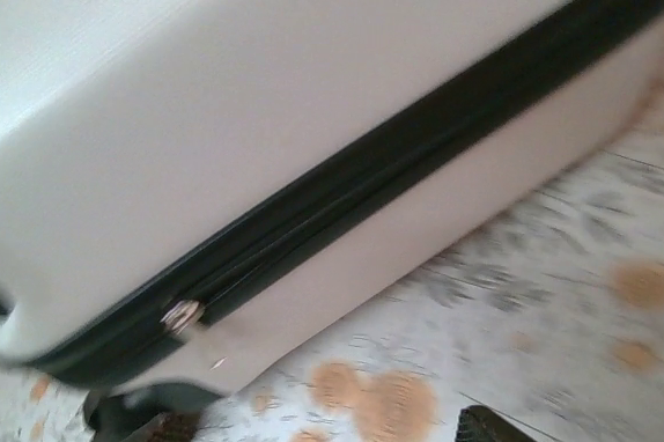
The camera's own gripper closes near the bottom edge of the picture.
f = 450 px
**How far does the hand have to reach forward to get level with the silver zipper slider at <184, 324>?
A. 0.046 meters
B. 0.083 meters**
B.

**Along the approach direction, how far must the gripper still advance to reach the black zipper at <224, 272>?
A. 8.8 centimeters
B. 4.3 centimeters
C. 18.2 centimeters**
A.

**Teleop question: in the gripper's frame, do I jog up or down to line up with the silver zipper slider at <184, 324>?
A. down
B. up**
A.

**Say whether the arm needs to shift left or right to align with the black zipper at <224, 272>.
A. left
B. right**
A.

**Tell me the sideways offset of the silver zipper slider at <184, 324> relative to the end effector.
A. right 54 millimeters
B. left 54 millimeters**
B.

